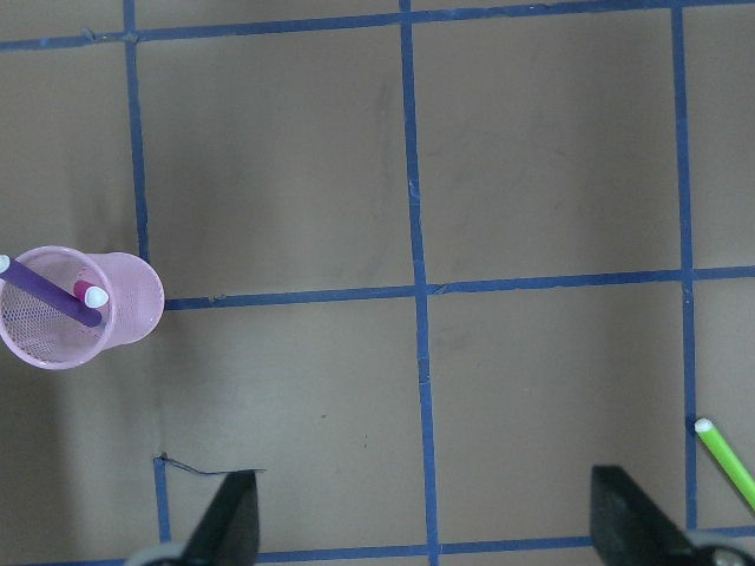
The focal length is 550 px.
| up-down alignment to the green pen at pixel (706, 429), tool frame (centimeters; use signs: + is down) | 11 |
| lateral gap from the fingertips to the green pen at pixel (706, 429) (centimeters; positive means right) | 28 |
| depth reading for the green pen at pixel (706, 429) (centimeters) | 48 |
